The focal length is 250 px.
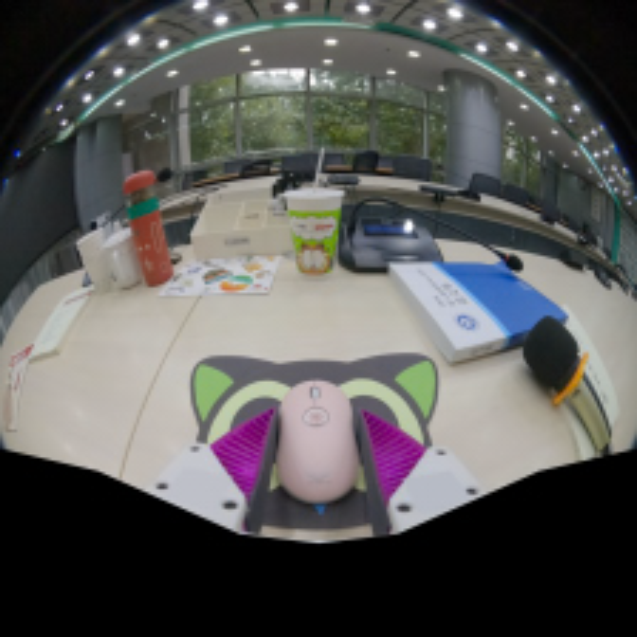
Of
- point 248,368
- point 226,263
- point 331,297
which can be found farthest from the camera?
point 226,263

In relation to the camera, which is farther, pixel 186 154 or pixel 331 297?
pixel 186 154

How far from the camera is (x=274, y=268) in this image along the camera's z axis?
427 mm

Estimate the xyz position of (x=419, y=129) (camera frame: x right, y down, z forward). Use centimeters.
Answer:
(210.7, -394.8, 372.8)

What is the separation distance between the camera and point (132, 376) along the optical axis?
227mm

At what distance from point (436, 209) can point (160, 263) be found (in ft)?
5.250

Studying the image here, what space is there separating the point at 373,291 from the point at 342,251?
10.7 cm

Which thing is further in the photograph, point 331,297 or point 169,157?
point 169,157

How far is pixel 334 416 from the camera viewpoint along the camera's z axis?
0.167 m

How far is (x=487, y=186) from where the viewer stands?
7.674 ft

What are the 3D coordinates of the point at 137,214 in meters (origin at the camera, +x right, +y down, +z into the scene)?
(-0.314, -0.179, 0.315)

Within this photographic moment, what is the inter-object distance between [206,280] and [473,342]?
0.414 m

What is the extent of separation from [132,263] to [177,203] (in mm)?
1284

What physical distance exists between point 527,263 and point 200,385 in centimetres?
81.5

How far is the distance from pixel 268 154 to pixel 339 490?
16.906ft

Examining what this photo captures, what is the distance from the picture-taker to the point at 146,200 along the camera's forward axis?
312 mm

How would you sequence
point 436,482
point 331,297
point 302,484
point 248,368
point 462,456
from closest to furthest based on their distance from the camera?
1. point 436,482
2. point 302,484
3. point 462,456
4. point 248,368
5. point 331,297

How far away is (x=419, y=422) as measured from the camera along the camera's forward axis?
0.191 meters

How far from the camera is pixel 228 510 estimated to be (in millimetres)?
59

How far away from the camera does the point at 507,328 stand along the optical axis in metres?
0.247

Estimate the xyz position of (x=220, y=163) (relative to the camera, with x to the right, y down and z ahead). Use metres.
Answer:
(-1.920, -3.006, 3.879)

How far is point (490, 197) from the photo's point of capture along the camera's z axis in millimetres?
1857

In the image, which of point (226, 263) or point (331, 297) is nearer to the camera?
point (331, 297)
